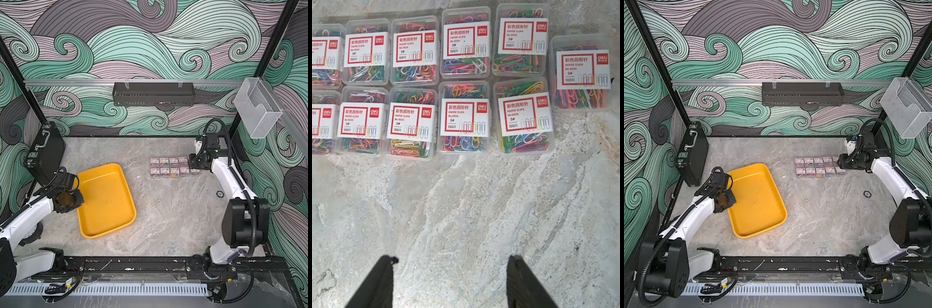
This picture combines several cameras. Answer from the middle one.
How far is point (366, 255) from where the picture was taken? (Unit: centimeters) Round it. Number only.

27

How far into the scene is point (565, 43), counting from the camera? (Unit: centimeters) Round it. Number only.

25

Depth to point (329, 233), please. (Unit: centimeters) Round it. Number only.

27

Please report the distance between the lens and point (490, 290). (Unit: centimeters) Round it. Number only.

26

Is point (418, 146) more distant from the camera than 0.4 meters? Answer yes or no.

no

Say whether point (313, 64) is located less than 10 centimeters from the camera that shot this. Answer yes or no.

no

